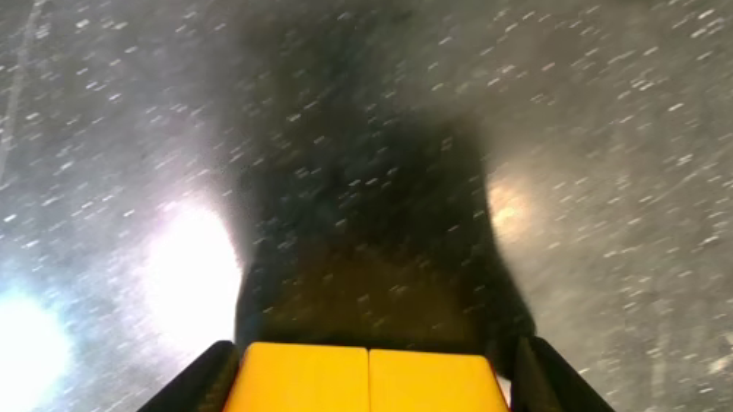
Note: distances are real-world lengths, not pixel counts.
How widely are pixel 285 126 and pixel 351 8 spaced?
2.4 cm

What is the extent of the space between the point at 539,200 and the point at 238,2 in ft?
0.221

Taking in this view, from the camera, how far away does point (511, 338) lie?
103 millimetres

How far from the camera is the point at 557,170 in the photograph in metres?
0.093

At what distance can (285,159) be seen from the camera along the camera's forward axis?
0.092 metres

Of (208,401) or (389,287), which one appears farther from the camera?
(389,287)

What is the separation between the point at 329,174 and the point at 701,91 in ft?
0.228

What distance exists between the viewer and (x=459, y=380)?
91 mm

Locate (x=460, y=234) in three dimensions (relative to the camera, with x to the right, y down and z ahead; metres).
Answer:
(0.019, 0.006, 0.097)

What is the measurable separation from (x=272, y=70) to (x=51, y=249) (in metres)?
0.060

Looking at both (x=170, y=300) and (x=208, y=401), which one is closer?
(x=208, y=401)

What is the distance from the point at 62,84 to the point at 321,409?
0.077 metres

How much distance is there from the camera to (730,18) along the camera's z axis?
8.6 centimetres

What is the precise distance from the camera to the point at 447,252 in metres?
0.098

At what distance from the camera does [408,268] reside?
0.324 feet

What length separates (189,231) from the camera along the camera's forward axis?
0.096 metres

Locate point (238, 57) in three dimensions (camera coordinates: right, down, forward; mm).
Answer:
(-23, -27, 86)

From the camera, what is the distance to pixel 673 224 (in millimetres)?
96

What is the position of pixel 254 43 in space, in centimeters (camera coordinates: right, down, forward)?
(-2.0, -3.0, 8.6)

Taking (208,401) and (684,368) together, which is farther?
(684,368)

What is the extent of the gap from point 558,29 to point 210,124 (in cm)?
6.5
